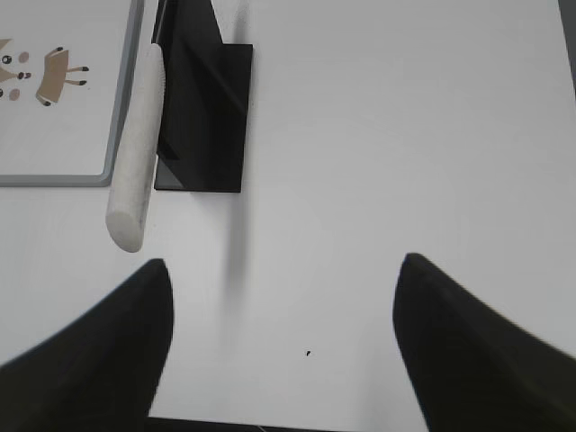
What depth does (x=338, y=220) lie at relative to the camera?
1.249 feet

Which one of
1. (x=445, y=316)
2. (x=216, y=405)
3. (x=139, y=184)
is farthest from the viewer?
(x=216, y=405)

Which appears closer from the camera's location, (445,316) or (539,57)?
(445,316)

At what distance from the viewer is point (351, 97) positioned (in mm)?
415

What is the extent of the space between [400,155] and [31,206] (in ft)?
1.095

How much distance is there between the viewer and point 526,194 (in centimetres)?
38.0

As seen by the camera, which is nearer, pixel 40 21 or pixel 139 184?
pixel 139 184

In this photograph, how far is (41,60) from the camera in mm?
437

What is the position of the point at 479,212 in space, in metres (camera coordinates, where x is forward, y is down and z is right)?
(0.377, 0.011, 0.161)

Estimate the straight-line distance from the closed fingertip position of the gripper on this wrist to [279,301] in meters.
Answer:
0.249

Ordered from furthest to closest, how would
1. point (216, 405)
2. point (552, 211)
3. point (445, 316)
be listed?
point (552, 211) > point (216, 405) > point (445, 316)

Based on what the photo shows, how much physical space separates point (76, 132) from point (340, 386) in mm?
320

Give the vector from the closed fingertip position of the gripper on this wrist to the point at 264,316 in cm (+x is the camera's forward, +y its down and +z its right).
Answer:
(24.0, 7.0, -2.0)

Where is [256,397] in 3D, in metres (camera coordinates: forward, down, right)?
(0.344, 0.153, -0.025)

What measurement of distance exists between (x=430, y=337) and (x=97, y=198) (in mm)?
364

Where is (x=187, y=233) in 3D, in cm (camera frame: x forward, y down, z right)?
(38.4, 3.0, -8.9)

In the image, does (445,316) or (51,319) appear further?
(51,319)

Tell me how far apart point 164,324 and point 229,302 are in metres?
0.260

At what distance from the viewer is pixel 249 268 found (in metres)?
0.372

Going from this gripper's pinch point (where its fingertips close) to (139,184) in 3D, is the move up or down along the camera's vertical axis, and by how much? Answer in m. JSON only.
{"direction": "up", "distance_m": 0.034}

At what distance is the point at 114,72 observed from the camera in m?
0.428

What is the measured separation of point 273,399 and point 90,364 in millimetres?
298

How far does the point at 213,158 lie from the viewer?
398mm

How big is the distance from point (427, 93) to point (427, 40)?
5.7 centimetres

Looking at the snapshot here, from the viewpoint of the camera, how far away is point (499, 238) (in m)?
0.370

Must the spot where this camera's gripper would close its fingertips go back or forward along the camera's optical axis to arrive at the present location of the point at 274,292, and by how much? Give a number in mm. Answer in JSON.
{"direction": "forward", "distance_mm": 244}

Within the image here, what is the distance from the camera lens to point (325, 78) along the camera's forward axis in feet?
1.385
